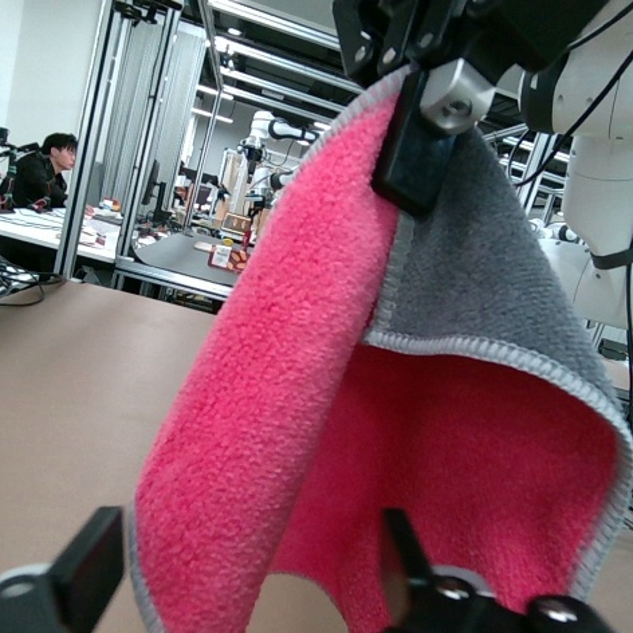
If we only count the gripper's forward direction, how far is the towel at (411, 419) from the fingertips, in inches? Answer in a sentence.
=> It's 2.8 inches.
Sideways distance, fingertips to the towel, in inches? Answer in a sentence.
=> That's 2.6 inches right.
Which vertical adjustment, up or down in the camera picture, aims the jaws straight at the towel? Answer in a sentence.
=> The gripper should go up.
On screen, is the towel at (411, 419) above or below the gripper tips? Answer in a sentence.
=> The towel at (411, 419) appears above the gripper tips in the image.
